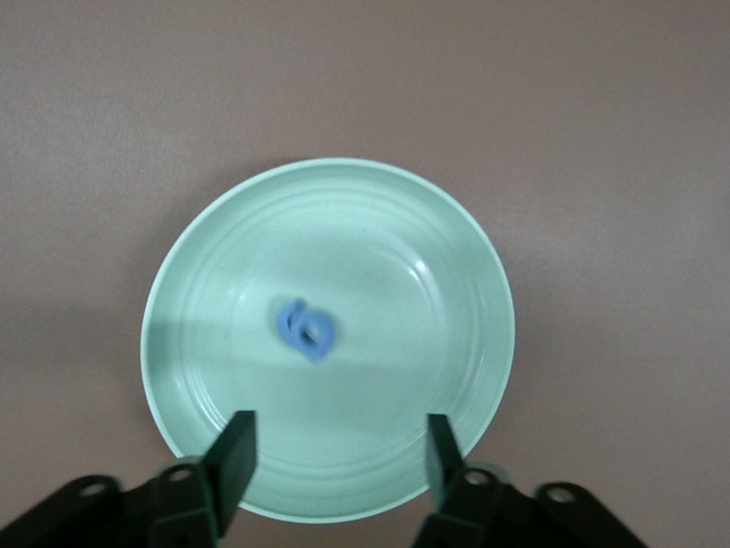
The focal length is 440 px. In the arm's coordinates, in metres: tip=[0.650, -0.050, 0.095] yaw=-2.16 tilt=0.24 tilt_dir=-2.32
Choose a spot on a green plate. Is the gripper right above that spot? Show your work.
Green plate: pixel (358, 239)
Spot straight below the gripper: (313, 368)
Offset right in the picture ≈ 0.028 m
Offset up in the picture ≈ 0.073 m
Picture right, in the arm's axes = (cos(yaw), sin(yaw)) = (cos(-2.16), sin(-2.16)) = (-0.556, -0.831)
Picture up, in the arm's axes = (-sin(yaw), cos(yaw)) = (0.831, -0.556)
Move = offset right × picture right + offset up × picture up = 0.028 × (-0.556, -0.831) + 0.073 × (0.831, -0.556) = (0.045, -0.064) m
Goal = tip + move = (0.650, -0.050) + (0.045, -0.064) = (0.695, -0.114) m
Distance to move = √(0.045² + (-0.064)²) = 0.078 m
Lined up (within 0.02 m)? 0.078 ≥ 0.02, so no
